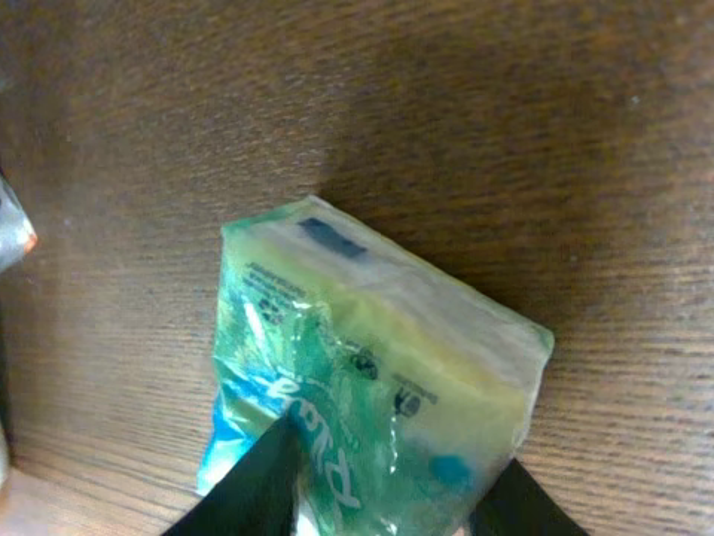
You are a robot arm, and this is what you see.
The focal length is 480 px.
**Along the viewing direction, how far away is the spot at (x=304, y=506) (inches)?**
3.4 inches

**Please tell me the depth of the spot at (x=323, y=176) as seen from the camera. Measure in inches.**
3.6 inches

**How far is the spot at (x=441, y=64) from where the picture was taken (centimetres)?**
7.4 centimetres

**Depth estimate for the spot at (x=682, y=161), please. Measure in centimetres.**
6.4 centimetres

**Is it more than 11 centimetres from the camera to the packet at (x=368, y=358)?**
no

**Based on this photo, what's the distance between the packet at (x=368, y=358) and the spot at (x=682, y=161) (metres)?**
0.052 metres

